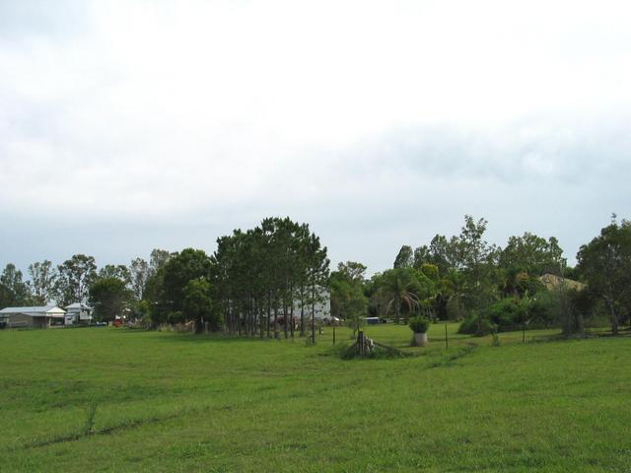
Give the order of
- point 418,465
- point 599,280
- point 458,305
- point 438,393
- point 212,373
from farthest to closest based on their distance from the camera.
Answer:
point 458,305 → point 599,280 → point 212,373 → point 438,393 → point 418,465

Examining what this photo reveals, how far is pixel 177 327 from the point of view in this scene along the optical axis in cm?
7150

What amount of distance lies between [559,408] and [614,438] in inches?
103

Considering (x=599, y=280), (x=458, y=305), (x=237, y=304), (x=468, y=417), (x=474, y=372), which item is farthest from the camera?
(x=237, y=304)

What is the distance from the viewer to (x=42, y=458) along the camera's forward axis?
33.3 ft

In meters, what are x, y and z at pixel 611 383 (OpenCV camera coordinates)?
(6.76, 3.37, 13.74)

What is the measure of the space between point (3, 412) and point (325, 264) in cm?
3569

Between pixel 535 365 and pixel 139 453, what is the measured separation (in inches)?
537

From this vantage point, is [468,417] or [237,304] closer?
[468,417]

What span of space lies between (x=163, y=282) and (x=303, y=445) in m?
68.3

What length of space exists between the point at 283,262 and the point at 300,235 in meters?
2.65

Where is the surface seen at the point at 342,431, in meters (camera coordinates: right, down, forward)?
(0.46, 3.32, 10.25)

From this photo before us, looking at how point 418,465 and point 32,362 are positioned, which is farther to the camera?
point 32,362

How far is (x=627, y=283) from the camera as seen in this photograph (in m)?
35.6

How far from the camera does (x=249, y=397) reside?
15.9 meters

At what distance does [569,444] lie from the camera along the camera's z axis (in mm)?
8133

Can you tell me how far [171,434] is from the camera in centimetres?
1137

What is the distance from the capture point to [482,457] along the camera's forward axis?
308 inches

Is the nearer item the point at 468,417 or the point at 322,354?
the point at 468,417

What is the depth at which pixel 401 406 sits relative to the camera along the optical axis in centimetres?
1241

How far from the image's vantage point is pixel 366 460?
26.5 feet

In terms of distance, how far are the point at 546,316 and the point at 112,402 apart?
36.0 metres

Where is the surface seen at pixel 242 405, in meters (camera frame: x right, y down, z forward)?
(-1.78, 4.10, 14.59)
